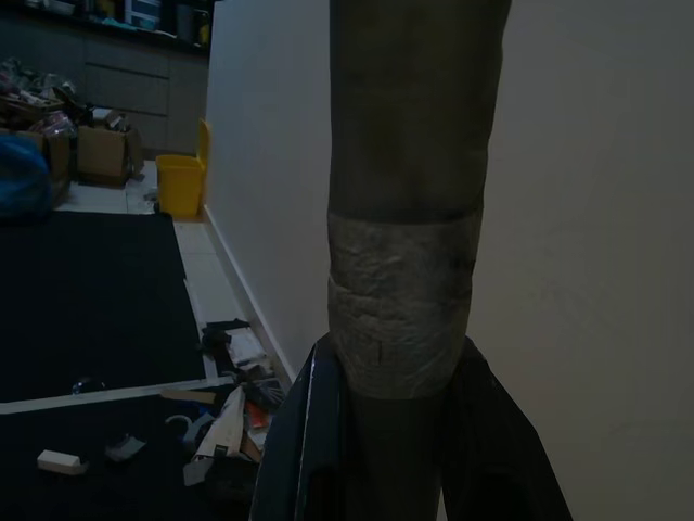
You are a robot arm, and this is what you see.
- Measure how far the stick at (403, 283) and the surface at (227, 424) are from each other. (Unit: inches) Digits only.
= 41.5
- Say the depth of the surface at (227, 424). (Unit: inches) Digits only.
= 39.7
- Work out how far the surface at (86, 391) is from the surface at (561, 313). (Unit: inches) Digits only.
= 42.8
